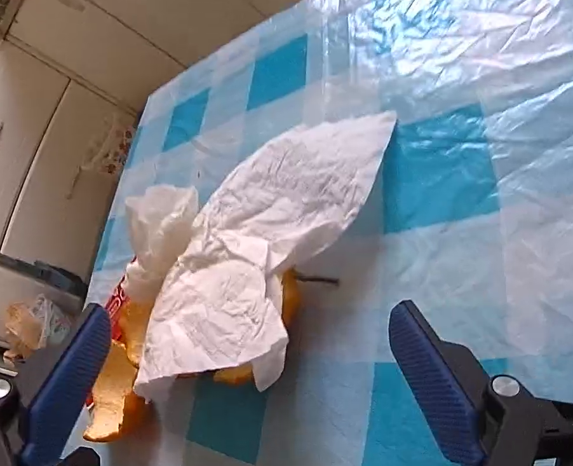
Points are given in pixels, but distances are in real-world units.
Between point (x=262, y=397) and point (x=278, y=431), the distance is 0.8 inches.
The range from the camera to point (x=278, y=431) is 6.6 inches.
Comparing point (x=126, y=27) and point (x=436, y=22), the more distant object is point (x=126, y=27).
Of point (x=194, y=11) and point (x=428, y=235), the more distant from the viewpoint is point (x=194, y=11).
